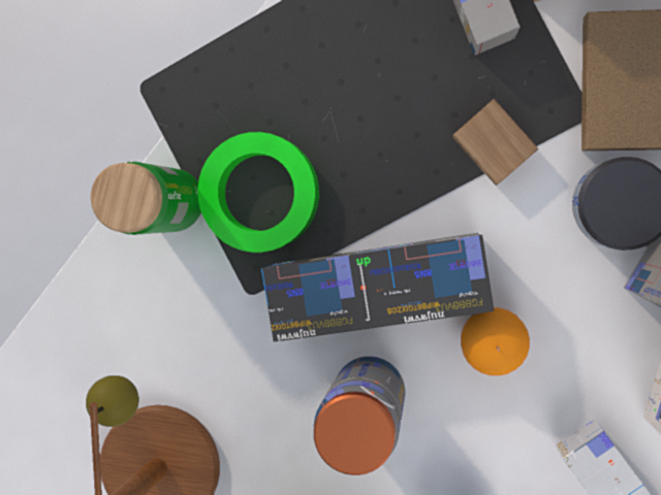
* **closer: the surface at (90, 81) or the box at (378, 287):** box at (378, 287)
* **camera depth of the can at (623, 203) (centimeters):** 62.4
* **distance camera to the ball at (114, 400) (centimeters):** 58.0
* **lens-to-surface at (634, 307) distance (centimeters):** 66.1
